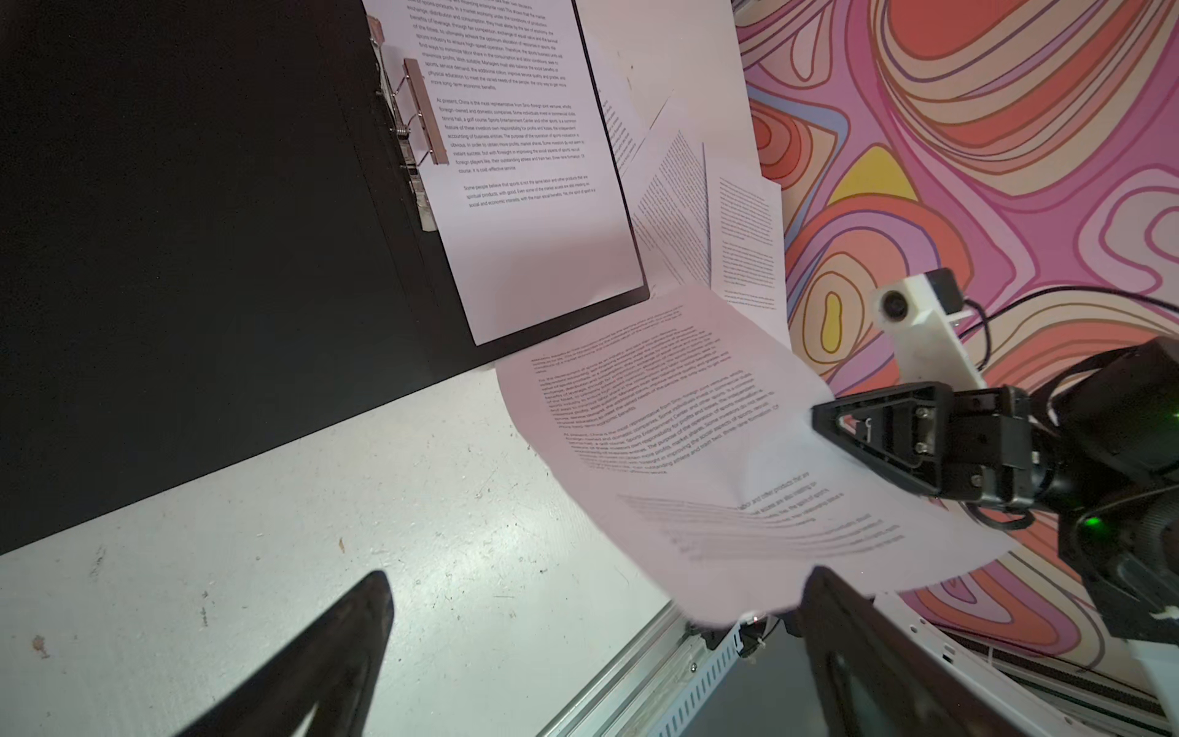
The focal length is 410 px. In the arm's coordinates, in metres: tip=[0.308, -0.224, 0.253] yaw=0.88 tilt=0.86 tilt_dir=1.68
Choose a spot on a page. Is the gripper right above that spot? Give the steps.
Page: at (525, 195)
Going straight down, the gripper lands at: (362, 476)
Offset right in the image ~ 0.119 m
Offset up in the image ~ 0.222 m
Image right, in the arm's axes = (cos(yaw), sin(yaw)) = (cos(0.88), sin(0.88)) = (0.637, 0.771)
Image up, in the arm's axes = (-sin(yaw), cos(yaw)) = (-0.771, 0.637)
Move = offset right * image right + offset up * image up = 0.119 * (0.637, 0.771) + 0.222 * (-0.771, 0.637) = (-0.095, 0.233) m
New position = tip + move = (0.308, -0.224) + (-0.095, 0.233) = (0.213, 0.009) m
Length of the move = sqrt((-0.095)**2 + 0.233**2) = 0.252 m
Lined up (within 0.02 m)? 0.252 >= 0.02, so no
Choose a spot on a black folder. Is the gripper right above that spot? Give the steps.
Black folder: at (231, 295)
Going straight down, the gripper lands at: (362, 476)
Offset right in the image ~ -0.075 m
Offset up in the image ~ 0.103 m
Image right, in the arm's axes = (cos(yaw), sin(yaw)) = (cos(0.88), sin(0.88)) = (0.637, 0.771)
Image up, in the arm's axes = (-sin(yaw), cos(yaw)) = (-0.771, 0.637)
Move = offset right * image right + offset up * image up = -0.075 * (0.637, 0.771) + 0.103 * (-0.771, 0.637) = (-0.127, 0.008) m
New position = tip + move = (0.308, -0.224) + (-0.127, 0.008) = (0.181, -0.216) m
Length of the move = sqrt((-0.127)**2 + 0.008**2) = 0.127 m
Lined up (within 0.02 m)? 0.127 >= 0.02, so no
